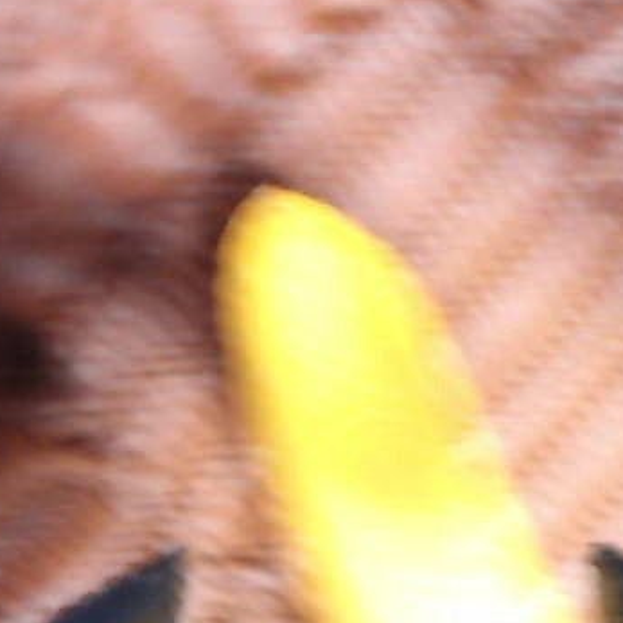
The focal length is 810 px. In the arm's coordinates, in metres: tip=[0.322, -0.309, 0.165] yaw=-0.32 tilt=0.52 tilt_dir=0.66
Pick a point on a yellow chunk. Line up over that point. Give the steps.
Yellow chunk: pixel (394, 553)
Spot straight below the gripper: (327, 548)
Offset right in the image ≈ 0.014 m
Offset up in the image ≈ -0.002 m
Image right, in the arm's axes = (cos(yaw), sin(yaw)) = (cos(-0.32), sin(-0.32)) = (0.949, -0.315)
Image up, in the arm's axes = (-sin(yaw), cos(yaw)) = (0.315, 0.949)
Move = offset right · image right + offset up · image up = 0.014 · (0.949, -0.315) + (-0.002) · (0.315, 0.949) = (0.013, -0.006) m
New position = tip + move = (0.322, -0.309) + (0.013, -0.006) = (0.335, -0.315) m
Length of the move = √(0.013² + (-0.006)²) = 0.014 m
Lined up already (within 0.02 m)? 0.014 < 0.02, so yes
